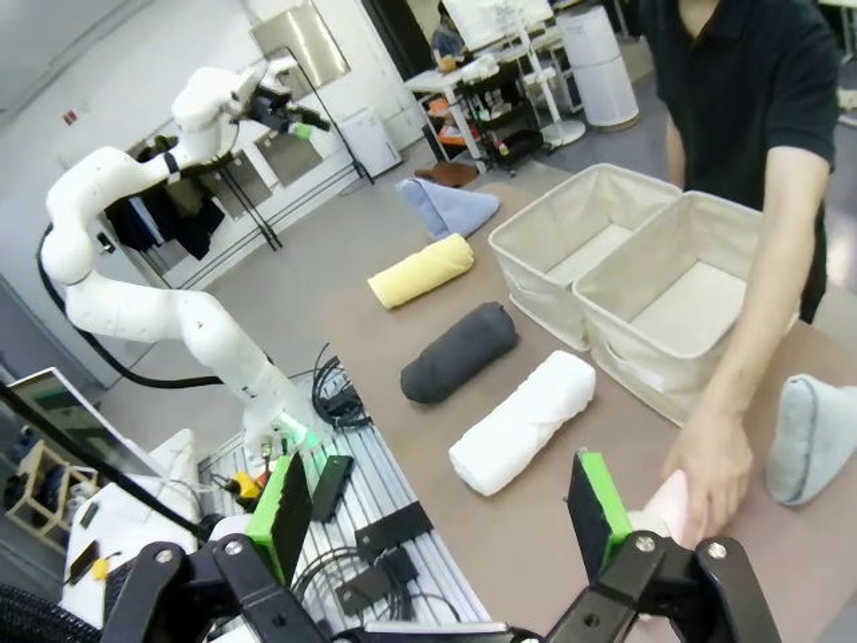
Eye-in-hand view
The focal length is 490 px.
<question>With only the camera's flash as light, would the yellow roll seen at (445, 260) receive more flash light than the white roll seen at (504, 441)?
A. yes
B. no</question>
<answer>B</answer>
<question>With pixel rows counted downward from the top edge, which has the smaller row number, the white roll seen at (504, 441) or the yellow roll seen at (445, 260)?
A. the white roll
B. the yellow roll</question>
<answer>B</answer>
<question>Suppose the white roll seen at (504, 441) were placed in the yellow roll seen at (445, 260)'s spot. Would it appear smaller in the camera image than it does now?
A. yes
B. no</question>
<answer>A</answer>
